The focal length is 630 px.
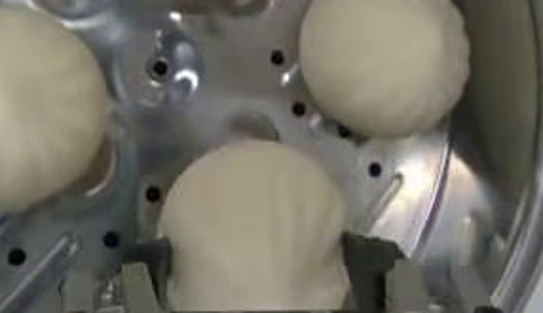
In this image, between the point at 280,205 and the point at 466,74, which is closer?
the point at 280,205

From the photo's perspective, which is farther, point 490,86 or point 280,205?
point 490,86

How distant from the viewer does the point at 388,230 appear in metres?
0.28

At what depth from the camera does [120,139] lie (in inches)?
10.00

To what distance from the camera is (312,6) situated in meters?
0.27

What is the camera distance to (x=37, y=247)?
0.24m

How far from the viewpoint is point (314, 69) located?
0.26m

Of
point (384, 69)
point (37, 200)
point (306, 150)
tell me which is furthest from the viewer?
point (306, 150)

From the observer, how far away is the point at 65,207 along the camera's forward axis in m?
0.25

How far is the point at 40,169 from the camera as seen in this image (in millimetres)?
211

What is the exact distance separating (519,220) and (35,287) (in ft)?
0.61

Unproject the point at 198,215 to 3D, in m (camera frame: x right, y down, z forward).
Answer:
(-0.027, 0.021, 0.230)

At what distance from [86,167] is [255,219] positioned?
0.07m

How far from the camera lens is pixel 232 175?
9.16 inches

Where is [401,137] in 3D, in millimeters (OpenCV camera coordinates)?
(56, -9, 276)

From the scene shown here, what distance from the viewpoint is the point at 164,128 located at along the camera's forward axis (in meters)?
0.26

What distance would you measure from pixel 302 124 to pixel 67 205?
0.344 ft

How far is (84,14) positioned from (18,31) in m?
0.05

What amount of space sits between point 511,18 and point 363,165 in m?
0.09

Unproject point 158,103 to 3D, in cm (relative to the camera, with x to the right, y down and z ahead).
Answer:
(-4.8, -2.2, 25.9)

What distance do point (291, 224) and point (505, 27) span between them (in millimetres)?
119

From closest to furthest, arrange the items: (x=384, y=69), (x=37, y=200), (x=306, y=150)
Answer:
(x=37, y=200)
(x=384, y=69)
(x=306, y=150)

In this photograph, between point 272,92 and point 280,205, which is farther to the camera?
point 272,92
